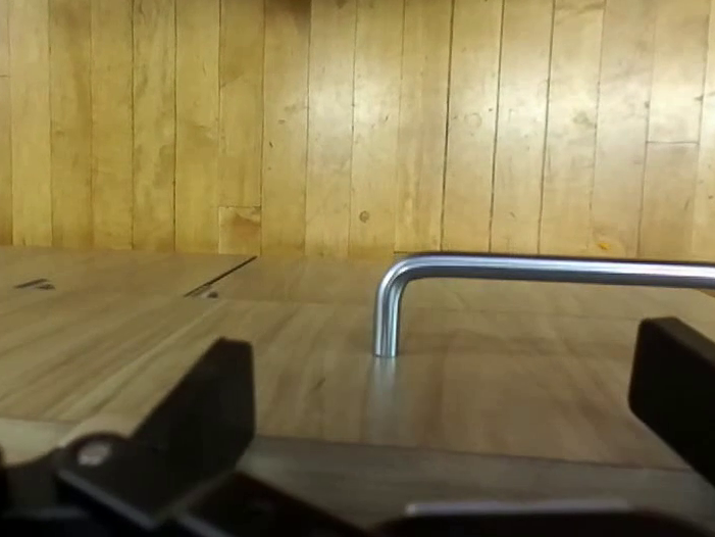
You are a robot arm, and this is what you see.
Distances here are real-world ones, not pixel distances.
If I drew a straight line from the point at (344,36) to the point at (67,28), how long would it be? No need to be exact. Answer: 35 cm
How far away does the point at (266,221) sit from the point where this was shot? No need to be exact. Answer: Roughly 93 cm.
What is the distance between the camera and the point at (344,36)? No need to be exact. Answer: Close to 89 cm.
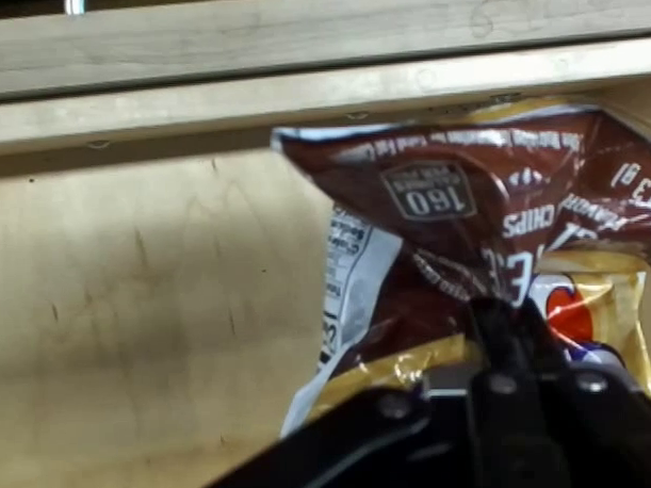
If I drew a straight line from the point at (168,405) to the point at (550,179), how long would it be? No need to be exact. Answer: 25 cm
How far away does the point at (325,461) sit from the point where this was shot? No need to be exact. Answer: Roughly 11 cm.
What is the distance between the camera and the point at (362,337)? No need to be exact. Answer: Close to 16 cm.
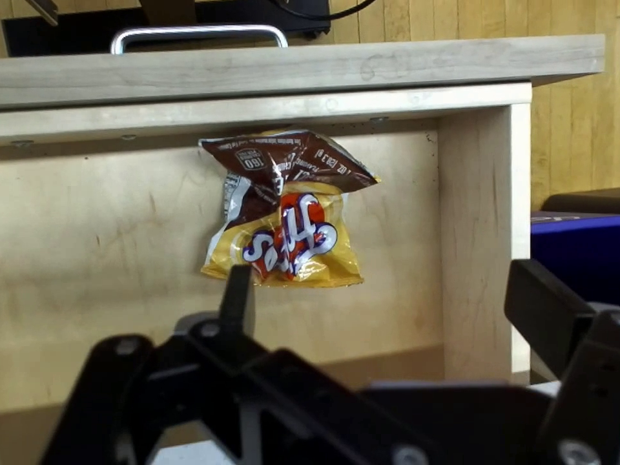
If I drew a straight line from the point at (175,173) to the point at (3,240), how long would it be? No need to be exact. Answer: 12 cm
How far away does the point at (44,405) sit from the point where this was shot? No need to be exact. Answer: Roughly 33 cm.
What is the distance between the camera and the point at (163,224)? No need to be exact. Answer: Close to 34 cm.
